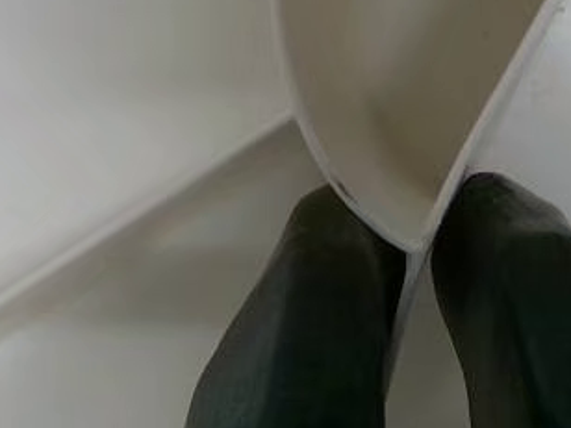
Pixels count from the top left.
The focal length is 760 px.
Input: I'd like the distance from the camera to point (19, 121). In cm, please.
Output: 12.9 centimetres.
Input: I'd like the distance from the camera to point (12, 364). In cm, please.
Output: 13.9 centimetres.
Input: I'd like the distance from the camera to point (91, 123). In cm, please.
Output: 12.4 centimetres.
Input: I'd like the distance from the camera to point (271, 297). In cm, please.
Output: 7.0 centimetres.
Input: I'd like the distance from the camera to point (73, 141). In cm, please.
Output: 12.5 centimetres.
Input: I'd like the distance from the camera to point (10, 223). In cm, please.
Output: 13.0 centimetres.
